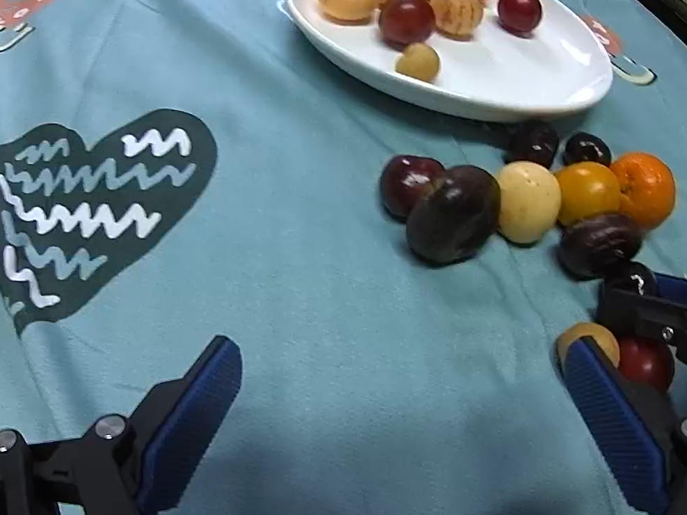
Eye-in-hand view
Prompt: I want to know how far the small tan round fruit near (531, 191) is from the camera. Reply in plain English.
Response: In this image, the depth of the small tan round fruit near (531, 191) is roughly 18.8 cm.

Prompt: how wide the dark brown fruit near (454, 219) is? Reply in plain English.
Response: The dark brown fruit near (454, 219) is roughly 4.5 cm across.

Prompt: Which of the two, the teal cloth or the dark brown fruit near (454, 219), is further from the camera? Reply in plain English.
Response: From the camera's viewpoint, the farther of the teal cloth and the dark brown fruit near (454, 219) is the dark brown fruit.

